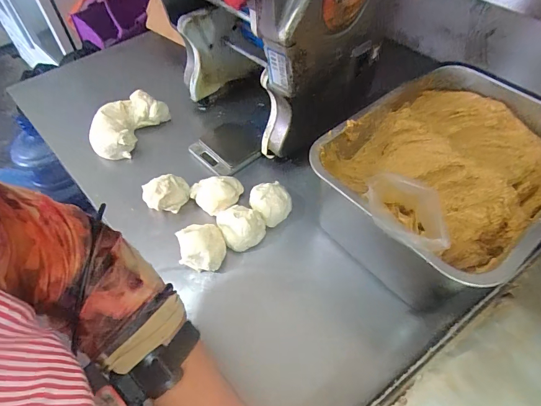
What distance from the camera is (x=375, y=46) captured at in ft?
2.01

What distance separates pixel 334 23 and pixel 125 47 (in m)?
0.59

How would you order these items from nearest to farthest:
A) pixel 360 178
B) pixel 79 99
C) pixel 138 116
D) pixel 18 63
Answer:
pixel 360 178, pixel 138 116, pixel 79 99, pixel 18 63

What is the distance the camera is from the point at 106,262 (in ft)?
1.01

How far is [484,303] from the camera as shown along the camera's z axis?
41.8 cm

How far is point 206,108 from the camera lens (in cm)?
74.7

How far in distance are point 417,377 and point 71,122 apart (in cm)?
83.1

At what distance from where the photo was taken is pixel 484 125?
0.54m

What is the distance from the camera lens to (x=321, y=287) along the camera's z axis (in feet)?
1.70

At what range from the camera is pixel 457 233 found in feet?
1.50

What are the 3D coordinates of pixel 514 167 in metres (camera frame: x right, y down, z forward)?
(0.350, -0.051, 0.504)

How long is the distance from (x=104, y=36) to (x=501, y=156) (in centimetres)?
97.2

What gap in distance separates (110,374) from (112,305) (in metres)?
0.06

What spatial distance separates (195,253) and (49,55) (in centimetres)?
156.6

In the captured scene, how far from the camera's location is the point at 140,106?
68.6 centimetres

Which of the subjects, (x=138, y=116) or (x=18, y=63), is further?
(x=18, y=63)

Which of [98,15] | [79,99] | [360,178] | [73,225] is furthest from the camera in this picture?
[98,15]

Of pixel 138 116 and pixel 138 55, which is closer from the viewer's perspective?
pixel 138 116

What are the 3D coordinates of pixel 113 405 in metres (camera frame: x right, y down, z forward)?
(-0.134, 0.172, 0.300)

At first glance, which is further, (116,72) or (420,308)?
(116,72)

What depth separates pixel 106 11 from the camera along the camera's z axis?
90.0cm

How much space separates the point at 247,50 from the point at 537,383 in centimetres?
66.8

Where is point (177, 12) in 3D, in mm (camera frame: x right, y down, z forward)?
(-157, -323, 596)
